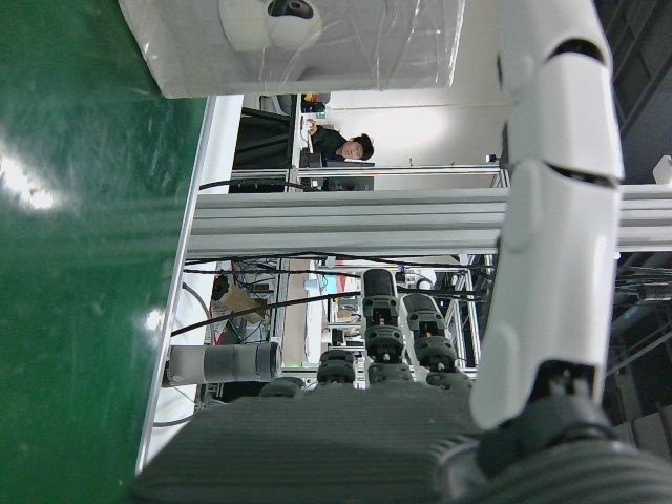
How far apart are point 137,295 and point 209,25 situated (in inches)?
5.54

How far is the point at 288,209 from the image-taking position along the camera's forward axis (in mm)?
487

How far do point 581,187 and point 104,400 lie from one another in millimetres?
212

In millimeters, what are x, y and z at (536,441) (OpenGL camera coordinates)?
(28, -26, -68)

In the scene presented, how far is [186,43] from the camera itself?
24.9cm

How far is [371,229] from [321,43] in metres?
0.243

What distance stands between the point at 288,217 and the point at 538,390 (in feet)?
1.385

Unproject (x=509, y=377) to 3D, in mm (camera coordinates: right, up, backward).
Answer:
(26, -18, -73)

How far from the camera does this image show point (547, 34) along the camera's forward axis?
0.081m

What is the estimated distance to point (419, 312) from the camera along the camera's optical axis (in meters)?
0.238

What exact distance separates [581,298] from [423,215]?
0.403 meters

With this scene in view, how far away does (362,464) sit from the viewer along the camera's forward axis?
0.254ft

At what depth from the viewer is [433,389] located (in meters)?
0.099

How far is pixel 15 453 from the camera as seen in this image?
6.24 inches

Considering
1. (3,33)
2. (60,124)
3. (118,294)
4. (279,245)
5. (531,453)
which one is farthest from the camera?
(279,245)

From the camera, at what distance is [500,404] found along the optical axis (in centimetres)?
7.4

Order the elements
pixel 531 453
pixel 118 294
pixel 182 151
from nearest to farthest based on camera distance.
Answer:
pixel 531 453 → pixel 118 294 → pixel 182 151

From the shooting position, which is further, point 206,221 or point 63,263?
point 206,221

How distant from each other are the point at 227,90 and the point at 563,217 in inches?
9.53

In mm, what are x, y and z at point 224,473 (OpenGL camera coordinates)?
(-18, -35, -77)

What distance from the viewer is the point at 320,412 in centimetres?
9.2

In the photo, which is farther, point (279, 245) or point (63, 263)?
point (279, 245)

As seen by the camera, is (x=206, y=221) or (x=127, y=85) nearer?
(x=127, y=85)
